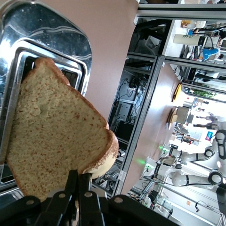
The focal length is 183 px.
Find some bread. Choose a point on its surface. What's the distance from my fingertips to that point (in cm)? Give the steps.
Where the fingertips would meet: at (79, 180), depth ≈ 16.4 cm
Bread: at (54, 136), depth ≈ 17.5 cm
Forward = object depth - fingertip depth = 17.5 - 16.4 = 1.1 cm
Right of the fingertips ≈ -2.4 cm
Down from the fingertips ≈ -3.8 cm
Straight-line distance = √(forward² + right² + down²) = √(1.1² + (-2.4)² + (-3.8)²) = 4.6 cm
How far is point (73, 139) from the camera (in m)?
0.167
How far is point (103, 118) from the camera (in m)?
0.163
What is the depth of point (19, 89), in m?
0.177
